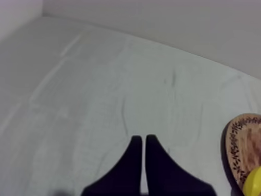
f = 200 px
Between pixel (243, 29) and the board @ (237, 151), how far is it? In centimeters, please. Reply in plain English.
The distance from the board @ (237, 151) to pixel (243, 29) is 43.5 cm.
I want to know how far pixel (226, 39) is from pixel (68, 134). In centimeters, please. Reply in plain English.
As the crow flies, pixel (226, 39) to pixel (68, 134) is 57.6 cm.
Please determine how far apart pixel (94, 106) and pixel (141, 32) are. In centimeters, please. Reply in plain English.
Pixel (141, 32) lies at a distance from pixel (94, 106) of about 37.1 cm.
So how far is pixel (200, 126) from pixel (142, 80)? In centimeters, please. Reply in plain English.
The distance from pixel (200, 126) to pixel (142, 80) is 17.0 cm.
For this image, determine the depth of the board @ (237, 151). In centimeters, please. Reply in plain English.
In this image, the depth of the board @ (237, 151) is roughly 35.8 cm.
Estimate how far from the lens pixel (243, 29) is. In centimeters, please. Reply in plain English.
In camera coordinates, pixel (243, 29) has a depth of 57.2 cm.
